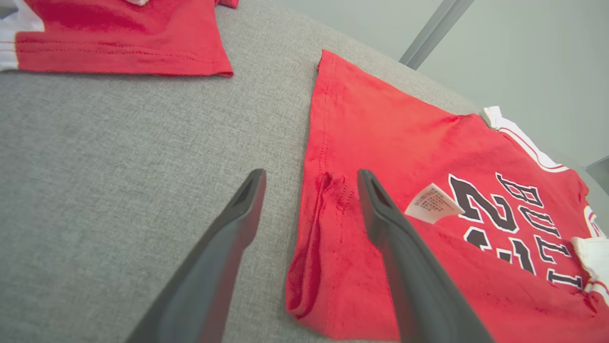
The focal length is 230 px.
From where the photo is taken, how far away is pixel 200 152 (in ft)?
0.473

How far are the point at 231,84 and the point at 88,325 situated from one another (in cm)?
16.2

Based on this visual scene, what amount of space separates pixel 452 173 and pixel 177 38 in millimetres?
259

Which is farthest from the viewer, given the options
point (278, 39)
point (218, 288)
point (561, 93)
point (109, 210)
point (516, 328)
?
point (561, 93)

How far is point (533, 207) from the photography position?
0.242m

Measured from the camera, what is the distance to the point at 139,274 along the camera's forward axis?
10.5 centimetres

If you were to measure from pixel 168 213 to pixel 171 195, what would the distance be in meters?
0.010

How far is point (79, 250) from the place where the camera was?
10.1 cm

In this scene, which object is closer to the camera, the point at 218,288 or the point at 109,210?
the point at 218,288

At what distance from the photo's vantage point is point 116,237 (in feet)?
0.356

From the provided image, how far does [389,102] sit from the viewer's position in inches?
9.56

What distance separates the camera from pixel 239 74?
19.4cm

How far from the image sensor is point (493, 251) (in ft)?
0.591

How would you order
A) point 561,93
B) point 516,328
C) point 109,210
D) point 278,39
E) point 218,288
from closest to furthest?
1. point 218,288
2. point 109,210
3. point 516,328
4. point 278,39
5. point 561,93

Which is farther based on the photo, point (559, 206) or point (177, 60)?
point (559, 206)

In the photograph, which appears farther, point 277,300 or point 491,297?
point 491,297

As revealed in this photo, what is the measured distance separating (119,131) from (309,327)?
0.496 feet

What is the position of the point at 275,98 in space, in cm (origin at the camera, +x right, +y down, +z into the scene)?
(-2.4, -5.5, 19.3)

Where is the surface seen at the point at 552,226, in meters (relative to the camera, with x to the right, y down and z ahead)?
(0.262, 0.065, 0.235)

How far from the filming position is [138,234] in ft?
0.368

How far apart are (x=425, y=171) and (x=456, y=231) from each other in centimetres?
5.6

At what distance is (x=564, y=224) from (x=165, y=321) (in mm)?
379

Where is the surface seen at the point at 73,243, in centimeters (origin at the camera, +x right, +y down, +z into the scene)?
(-10.5, 3.6, 10.1)
